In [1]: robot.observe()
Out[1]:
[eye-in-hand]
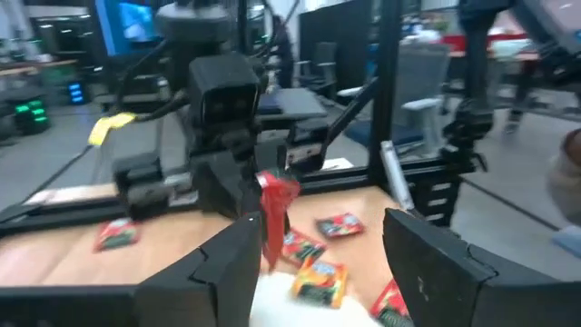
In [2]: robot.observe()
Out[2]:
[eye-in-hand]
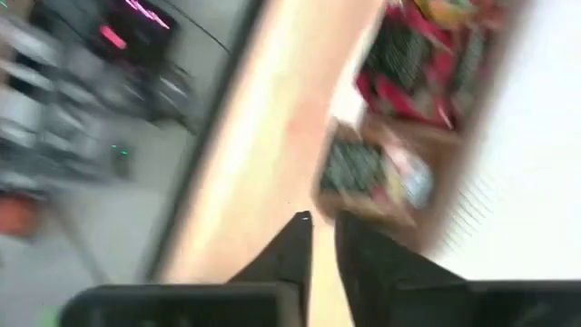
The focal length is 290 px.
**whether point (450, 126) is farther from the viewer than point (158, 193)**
Nope.

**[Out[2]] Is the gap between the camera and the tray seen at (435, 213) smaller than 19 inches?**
Yep.

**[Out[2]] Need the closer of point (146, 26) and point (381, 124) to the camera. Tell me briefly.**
Out of point (146, 26) and point (381, 124), closest to the camera is point (381, 124).

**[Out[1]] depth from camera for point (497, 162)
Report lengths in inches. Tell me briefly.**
The camera is separated from point (497, 162) by 109.2 inches.

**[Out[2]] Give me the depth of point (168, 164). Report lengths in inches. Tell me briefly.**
The range from the camera to point (168, 164) is 77.6 inches.

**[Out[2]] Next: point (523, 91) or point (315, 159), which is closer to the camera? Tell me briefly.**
Comparing point (523, 91) with point (315, 159), the nearer to the camera is point (523, 91).

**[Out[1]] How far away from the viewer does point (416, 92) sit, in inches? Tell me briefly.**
The z-distance from the camera to point (416, 92) is 77.5 inches.

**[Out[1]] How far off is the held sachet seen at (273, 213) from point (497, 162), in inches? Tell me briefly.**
distance from point (497, 162) to the held sachet seen at (273, 213) is roughly 127.8 inches

